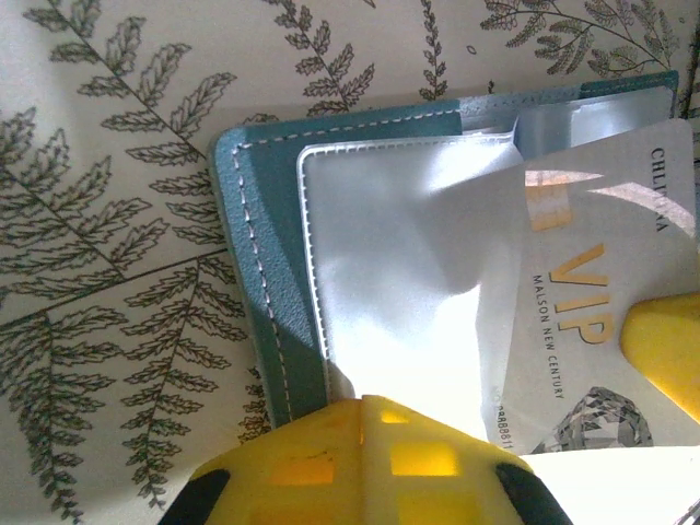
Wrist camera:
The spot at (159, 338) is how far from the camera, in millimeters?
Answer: The depth is 72 mm.
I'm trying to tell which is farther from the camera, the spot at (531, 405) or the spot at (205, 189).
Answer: The spot at (531, 405) is deeper.
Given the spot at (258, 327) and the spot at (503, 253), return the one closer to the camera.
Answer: Closer: the spot at (258, 327)
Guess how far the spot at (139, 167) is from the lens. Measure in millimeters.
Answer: That's 66 mm.
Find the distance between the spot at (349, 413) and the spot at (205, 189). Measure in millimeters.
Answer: Close to 49 mm.
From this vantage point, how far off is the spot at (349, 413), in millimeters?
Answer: Depth: 82 mm.
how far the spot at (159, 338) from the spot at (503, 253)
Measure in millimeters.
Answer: Just about 76 mm.
